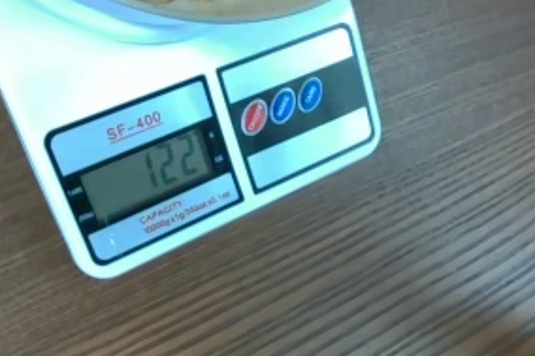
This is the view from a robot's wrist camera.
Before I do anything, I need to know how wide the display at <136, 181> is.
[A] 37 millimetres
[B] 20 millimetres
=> B
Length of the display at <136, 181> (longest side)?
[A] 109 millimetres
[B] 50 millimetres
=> B
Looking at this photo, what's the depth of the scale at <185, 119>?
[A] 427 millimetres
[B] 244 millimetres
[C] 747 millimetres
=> B
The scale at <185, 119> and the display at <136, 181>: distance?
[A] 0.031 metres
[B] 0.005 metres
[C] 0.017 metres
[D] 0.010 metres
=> A
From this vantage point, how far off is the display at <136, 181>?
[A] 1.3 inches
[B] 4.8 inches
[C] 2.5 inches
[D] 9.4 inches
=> D
